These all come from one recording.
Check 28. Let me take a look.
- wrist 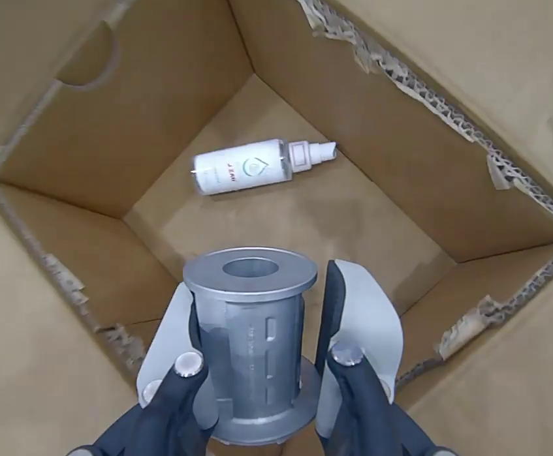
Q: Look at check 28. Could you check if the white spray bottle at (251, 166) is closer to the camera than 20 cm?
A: No.
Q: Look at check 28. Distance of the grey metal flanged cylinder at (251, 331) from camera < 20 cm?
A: Yes.
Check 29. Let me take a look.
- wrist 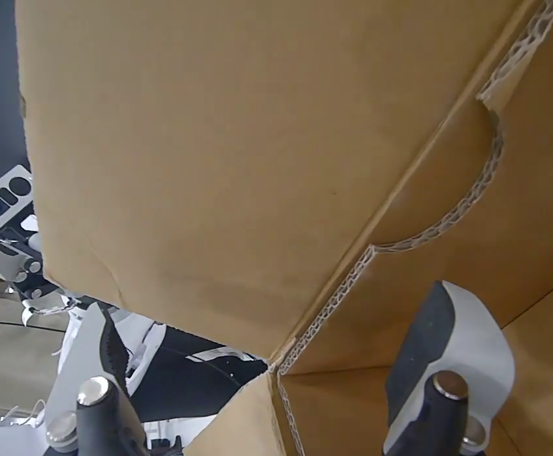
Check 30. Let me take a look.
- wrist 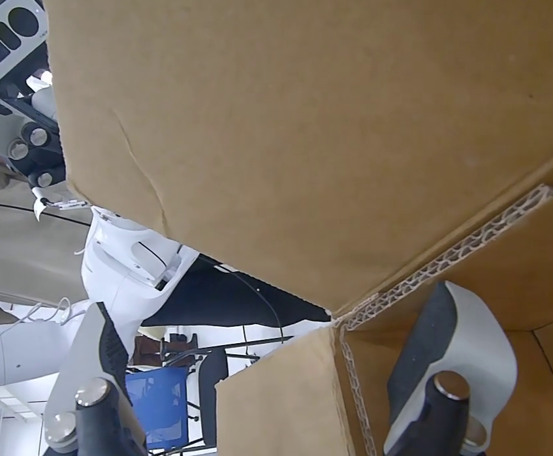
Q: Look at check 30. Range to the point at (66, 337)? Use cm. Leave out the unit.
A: 46.1
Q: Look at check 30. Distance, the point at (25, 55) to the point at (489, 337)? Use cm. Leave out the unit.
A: 30.3
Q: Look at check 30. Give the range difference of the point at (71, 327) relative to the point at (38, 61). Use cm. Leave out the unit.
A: 24.2
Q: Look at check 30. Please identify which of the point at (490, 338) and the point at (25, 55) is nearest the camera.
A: point at (490, 338)
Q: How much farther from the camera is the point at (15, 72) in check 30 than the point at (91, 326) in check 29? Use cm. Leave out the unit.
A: 12.1
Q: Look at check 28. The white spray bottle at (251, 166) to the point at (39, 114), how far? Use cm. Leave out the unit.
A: 16.7
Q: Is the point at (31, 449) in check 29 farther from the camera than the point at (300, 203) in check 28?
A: Yes.
